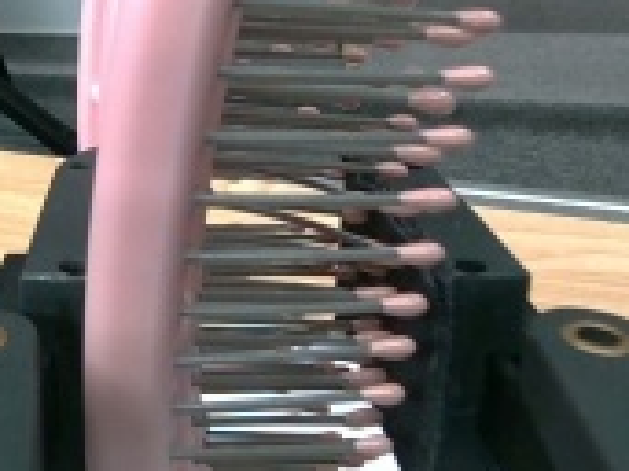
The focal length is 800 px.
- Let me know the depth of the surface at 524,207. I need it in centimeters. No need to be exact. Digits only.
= 123
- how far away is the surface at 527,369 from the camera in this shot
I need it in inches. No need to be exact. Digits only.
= 3
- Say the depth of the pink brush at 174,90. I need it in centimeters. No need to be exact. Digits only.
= 6
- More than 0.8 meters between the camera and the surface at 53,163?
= no
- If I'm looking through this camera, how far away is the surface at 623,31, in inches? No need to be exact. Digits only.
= 59
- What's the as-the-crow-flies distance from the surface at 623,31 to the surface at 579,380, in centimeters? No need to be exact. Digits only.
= 155
